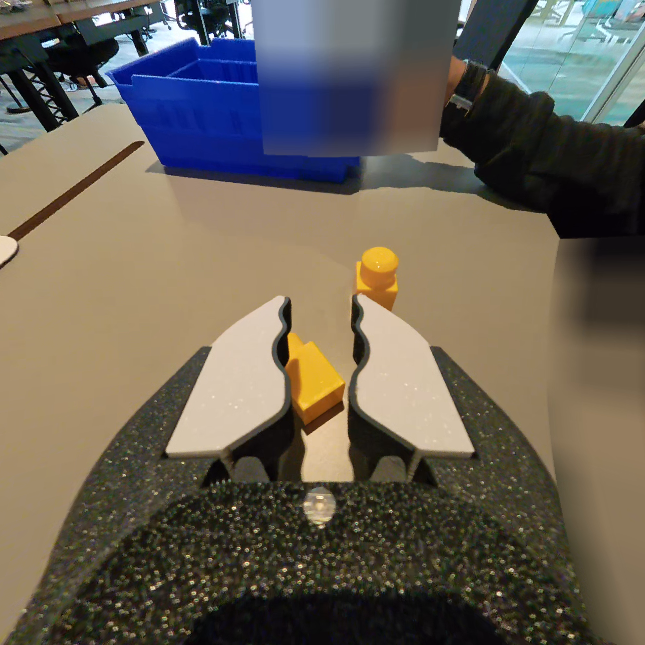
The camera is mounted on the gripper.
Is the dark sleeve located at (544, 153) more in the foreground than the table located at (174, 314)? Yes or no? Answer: No.
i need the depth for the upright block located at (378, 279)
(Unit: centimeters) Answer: About 19.7 cm.
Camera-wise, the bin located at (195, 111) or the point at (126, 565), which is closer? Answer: The point at (126, 565).
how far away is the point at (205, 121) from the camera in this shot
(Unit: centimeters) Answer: About 32.5 cm.
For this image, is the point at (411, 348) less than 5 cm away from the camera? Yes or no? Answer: No.
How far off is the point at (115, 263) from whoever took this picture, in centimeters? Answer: About 27.1 cm.
